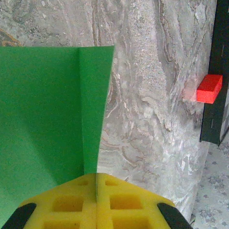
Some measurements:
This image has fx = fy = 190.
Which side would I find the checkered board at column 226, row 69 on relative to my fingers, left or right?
Right.

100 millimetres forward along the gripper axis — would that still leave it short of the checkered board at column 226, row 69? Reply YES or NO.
YES.

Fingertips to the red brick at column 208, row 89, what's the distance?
360 millimetres.

